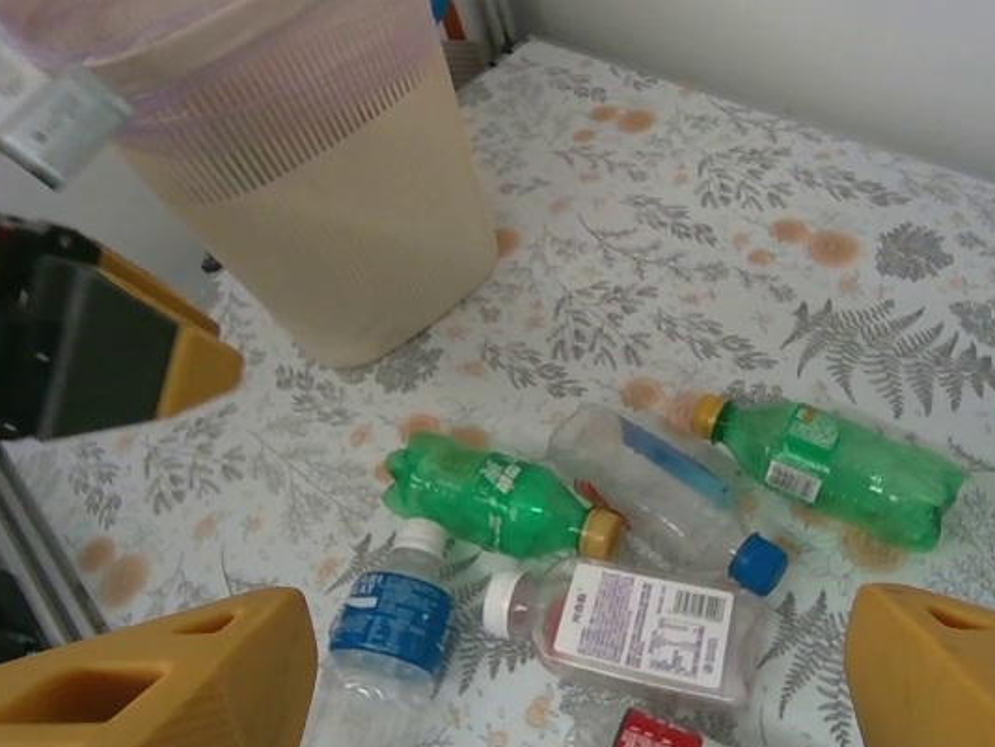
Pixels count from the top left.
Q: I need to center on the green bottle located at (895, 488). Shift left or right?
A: right
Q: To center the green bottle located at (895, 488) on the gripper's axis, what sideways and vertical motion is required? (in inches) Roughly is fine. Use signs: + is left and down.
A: [-7, +7]
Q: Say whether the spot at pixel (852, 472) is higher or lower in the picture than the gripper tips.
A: higher
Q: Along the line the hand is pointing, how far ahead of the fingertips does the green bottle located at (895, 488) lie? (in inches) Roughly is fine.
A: 11
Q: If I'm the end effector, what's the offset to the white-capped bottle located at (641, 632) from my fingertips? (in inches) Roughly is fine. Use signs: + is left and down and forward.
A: [-1, +10, +9]
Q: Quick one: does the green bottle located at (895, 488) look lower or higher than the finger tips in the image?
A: higher
